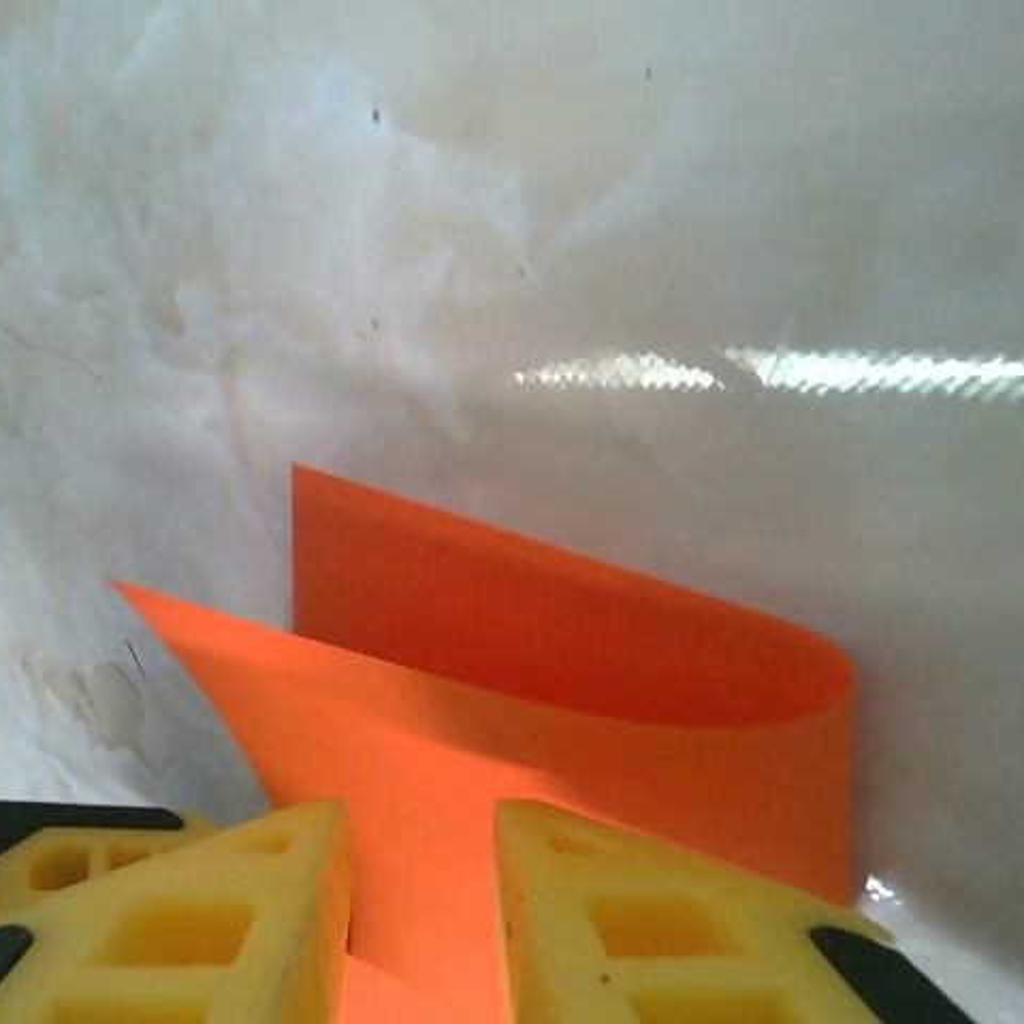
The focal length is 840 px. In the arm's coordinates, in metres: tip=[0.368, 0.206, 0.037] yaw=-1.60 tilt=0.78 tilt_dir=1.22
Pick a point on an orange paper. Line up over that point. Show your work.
Orange paper: pixel (589, 683)
Spot straight below the gripper: (565, 747)
Offset right in the image ≈ 0.004 m
Offset up in the image ≈ 0.010 m
Image right, in the arm's axes = (cos(yaw), sin(yaw)) = (cos(-1.60), sin(-1.60)) = (-0.029, -1.000)
Image up, in the arm's axes = (-sin(yaw), cos(yaw)) = (1.000, -0.029)
Move = offset right × image right + offset up × image up = 0.004 × (-0.029, -1.000) + 0.010 × (1.000, -0.029) = (0.010, -0.004) m
New position = tip + move = (0.368, 0.206) + (0.010, -0.004) = (0.378, 0.202) m
Length of the move = √(0.010² + (-0.004)²) = 0.011 m
Already lined up (within 0.02 m)? 0.011 < 0.02, so yes
